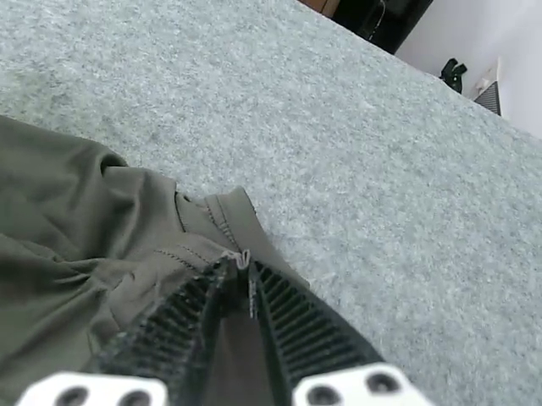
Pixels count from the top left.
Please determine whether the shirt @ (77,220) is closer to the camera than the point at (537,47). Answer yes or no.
yes
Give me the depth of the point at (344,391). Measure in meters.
0.074
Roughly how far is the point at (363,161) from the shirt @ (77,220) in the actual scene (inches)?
8.8
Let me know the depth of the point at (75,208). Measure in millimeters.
217
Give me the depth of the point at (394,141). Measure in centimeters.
34.9
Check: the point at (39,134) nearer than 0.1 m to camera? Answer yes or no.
no
